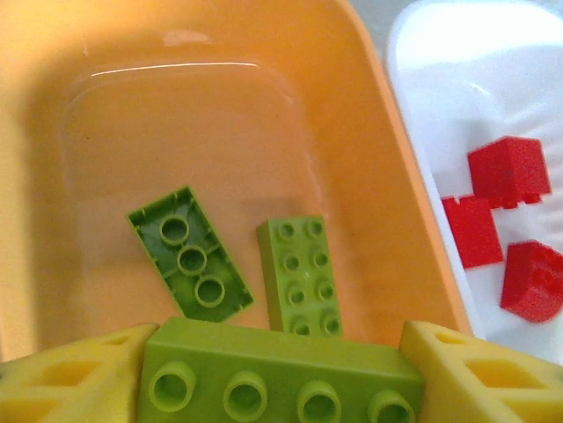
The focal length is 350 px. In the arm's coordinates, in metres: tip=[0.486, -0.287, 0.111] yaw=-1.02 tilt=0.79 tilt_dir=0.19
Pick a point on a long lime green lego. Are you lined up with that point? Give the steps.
Long lime green lego: pixel (281, 357)
Where the gripper would land if it went straight down: (278, 340)
Error right in the image ≈ -0.006 m
Error up in the image ≈ -0.001 m
Image right, in the arm's axes = (cos(yaw), sin(yaw)) = (cos(-1.02), sin(-1.02)) = (0.523, -0.852)
Image up, in the arm's axes = (-sin(yaw), cos(yaw)) = (0.852, 0.523)
Move = error right · image right + error up · image up = -0.006 · (0.523, -0.852) + (-0.001) · (0.852, 0.523) = (-0.004, 0.005) m
Goal = tip + move = (0.486, -0.287) + (-0.004, 0.005) = (0.482, -0.282) m
Length of the move = √((-0.004)² + 0.005²) = 0.006 m
Lined up (within 0.02 m)? 0.006 < 0.02, so yes
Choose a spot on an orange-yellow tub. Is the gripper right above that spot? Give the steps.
Orange-yellow tub: pixel (221, 132)
Where the gripper would land if it went straight down: (278, 340)
Error right in the image ≈ -0.005 m
Error up in the image ≈ 0.105 m
Image right, in the arm's axes = (cos(yaw), sin(yaw)) = (cos(-1.02), sin(-1.02)) = (0.523, -0.852)
Image up, in the arm's axes = (-sin(yaw), cos(yaw)) = (0.852, 0.523)
Move = error right · image right + error up · image up = -0.005 · (0.523, -0.852) + 0.105 · (0.852, 0.523) = (0.087, 0.059) m
Goal = tip + move = (0.486, -0.287) + (0.087, 0.059) = (0.573, -0.228) m
Length of the move = √(0.087² + 0.059²) = 0.105 m
Lined up (within 0.02 m)? 0.105 ≥ 0.02, so no
